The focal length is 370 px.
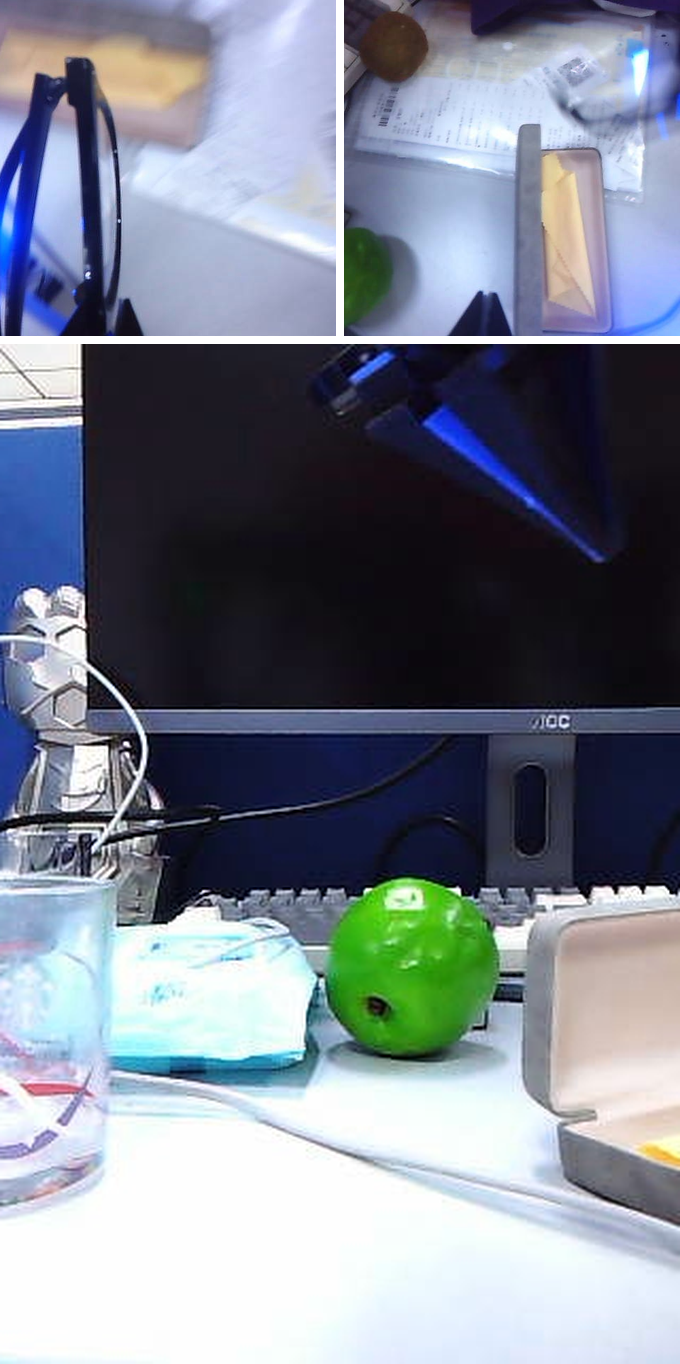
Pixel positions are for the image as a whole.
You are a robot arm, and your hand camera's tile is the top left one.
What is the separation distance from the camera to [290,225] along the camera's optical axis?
0.826 ft

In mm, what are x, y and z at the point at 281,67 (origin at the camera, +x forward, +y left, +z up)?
(232, -69, 61)

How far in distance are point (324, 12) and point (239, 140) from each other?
88mm

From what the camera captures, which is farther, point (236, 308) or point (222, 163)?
point (236, 308)

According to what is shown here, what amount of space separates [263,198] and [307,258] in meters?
0.050

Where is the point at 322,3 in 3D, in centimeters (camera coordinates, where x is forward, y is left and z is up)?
(22.4, -8.9, 9.6)

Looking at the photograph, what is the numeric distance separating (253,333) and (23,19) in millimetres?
268

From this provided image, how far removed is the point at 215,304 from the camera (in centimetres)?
27.3

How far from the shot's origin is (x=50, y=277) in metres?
0.279

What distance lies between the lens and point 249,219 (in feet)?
0.834

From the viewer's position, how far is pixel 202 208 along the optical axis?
10.10 inches

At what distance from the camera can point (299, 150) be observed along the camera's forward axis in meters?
0.240

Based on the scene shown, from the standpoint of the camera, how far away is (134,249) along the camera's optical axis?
269mm

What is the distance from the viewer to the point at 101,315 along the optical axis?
0.086 m

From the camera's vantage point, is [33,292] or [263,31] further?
[33,292]

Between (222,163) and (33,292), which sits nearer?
(222,163)

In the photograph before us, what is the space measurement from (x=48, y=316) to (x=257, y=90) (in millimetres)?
224
